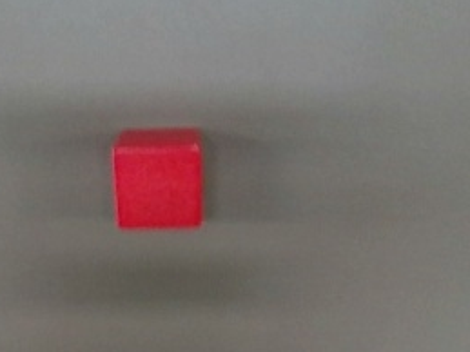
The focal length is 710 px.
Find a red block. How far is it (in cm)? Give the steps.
Position in the image: (156, 160)
Edges: (115, 178), (202, 178)
Span in pixels = 202 - 115 = 87 px
True span ≈ 4.8 cm
Distance from the camera = focal length * true span / span in pixels = 710 * 4.8 / 87 = 39.2 cm
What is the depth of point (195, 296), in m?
0.472
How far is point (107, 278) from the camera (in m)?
0.469
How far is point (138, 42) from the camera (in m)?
0.413
